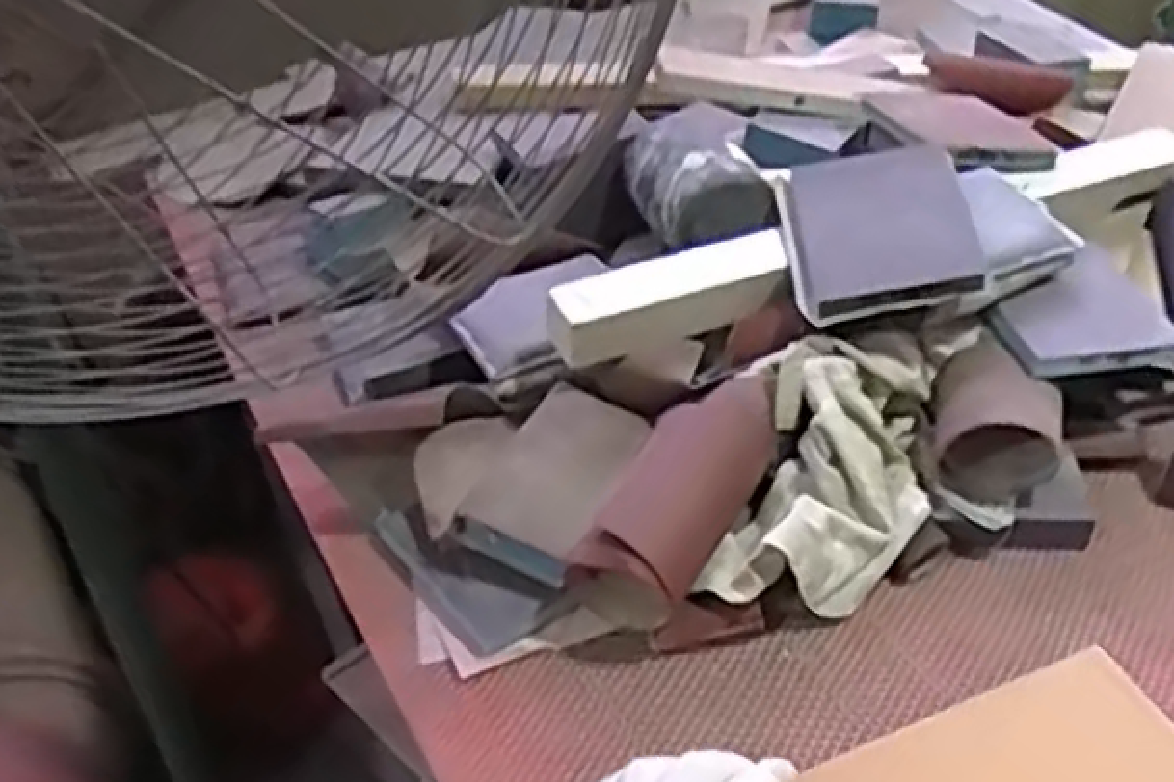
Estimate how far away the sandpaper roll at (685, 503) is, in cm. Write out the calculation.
Endpoints: (761, 372), (600, 617)
Actual size: about 16.5 cm
Size in the image = sqrt((761 - 600)^2 + (617 - 372)^2) = 293 px
Focal length: about 1170 px
Distance from the camera = focal length * actual size / size in the image = 1170 * 16.5 / 293 = 65.9 cm
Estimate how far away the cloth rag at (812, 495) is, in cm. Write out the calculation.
Endpoints: (906, 337), (805, 607)
Actual size: about 16.7 cm
Size in the image = sqrt((906 - 805)^2 + (607 - 337)^2) = 288 px
Distance from the camera = focal length * actual size / size in the image = 1170 * 16.7 / 288 = 67.8 cm
